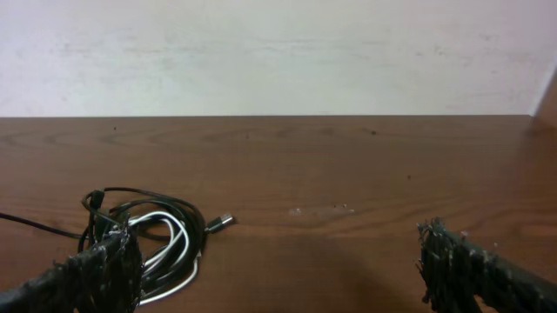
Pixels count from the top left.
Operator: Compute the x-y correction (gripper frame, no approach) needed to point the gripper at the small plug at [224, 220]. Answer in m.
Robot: left: 0.061 m, down: 0.135 m
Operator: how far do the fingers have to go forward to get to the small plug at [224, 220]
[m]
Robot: 0.197 m
